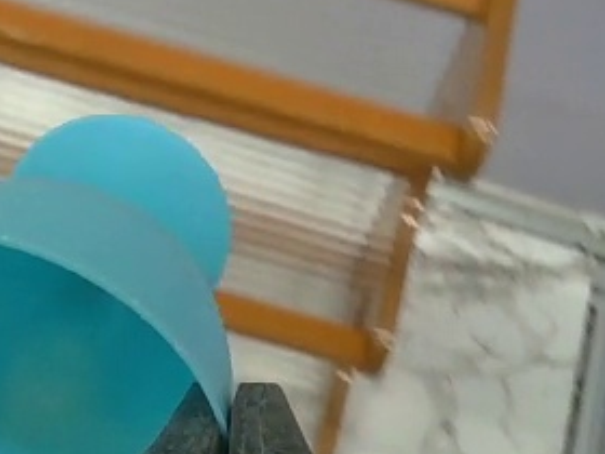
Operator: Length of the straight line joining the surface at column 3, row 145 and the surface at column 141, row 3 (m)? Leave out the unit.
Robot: 0.199
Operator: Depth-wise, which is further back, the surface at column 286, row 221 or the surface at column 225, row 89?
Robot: surface at column 286, row 221
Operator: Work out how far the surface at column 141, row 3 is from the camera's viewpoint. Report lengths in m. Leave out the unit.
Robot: 0.528
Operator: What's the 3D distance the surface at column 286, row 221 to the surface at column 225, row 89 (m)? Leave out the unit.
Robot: 0.316
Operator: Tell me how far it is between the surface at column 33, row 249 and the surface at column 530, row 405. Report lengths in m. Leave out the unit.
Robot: 0.556
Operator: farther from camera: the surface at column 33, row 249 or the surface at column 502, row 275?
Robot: surface at column 502, row 275
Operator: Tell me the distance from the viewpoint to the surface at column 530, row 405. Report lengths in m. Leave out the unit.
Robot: 0.619
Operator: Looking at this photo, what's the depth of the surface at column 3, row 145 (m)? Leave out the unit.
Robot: 0.657
